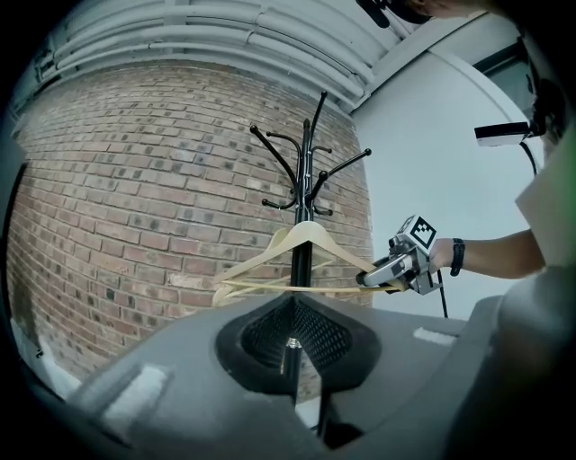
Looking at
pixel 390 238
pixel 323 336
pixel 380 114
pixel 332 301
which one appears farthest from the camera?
pixel 380 114

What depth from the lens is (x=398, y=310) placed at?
23.18 inches

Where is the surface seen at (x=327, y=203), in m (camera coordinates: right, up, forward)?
(0.197, 0.130, 0.694)

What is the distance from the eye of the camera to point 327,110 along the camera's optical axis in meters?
0.921

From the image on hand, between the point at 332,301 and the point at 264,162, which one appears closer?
the point at 332,301

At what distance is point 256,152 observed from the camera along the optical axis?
0.567 meters

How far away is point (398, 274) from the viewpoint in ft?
0.725

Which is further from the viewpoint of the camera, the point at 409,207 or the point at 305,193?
the point at 409,207

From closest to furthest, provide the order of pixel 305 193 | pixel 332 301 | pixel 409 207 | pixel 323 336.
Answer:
pixel 323 336, pixel 332 301, pixel 305 193, pixel 409 207

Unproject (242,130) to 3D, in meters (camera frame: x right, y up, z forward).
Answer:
(-0.227, 0.472, 0.556)

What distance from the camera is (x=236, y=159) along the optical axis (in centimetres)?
52.2

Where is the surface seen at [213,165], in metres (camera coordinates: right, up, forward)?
(-0.303, 0.250, 0.476)

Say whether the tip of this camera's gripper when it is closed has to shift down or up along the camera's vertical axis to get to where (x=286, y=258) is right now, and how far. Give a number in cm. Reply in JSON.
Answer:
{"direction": "down", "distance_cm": 6.9}

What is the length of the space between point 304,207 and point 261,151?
41.3cm

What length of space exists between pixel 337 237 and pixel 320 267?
18.3 cm

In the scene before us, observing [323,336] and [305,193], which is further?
[305,193]

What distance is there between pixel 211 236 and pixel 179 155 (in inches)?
14.18

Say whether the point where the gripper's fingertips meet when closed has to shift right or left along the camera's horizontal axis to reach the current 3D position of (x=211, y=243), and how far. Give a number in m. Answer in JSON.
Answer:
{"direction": "left", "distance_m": 0.277}

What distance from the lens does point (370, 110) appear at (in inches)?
36.08

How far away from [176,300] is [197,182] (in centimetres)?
42.5

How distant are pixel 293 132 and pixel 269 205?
22.28 inches

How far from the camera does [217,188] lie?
1.546ft

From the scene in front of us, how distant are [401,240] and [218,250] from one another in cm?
53.3

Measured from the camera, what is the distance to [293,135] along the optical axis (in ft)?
2.261

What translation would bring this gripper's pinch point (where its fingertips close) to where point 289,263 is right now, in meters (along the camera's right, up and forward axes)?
(-0.009, -0.092, 0.435)

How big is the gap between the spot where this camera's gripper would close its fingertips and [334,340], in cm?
5.6

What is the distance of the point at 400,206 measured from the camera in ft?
2.271
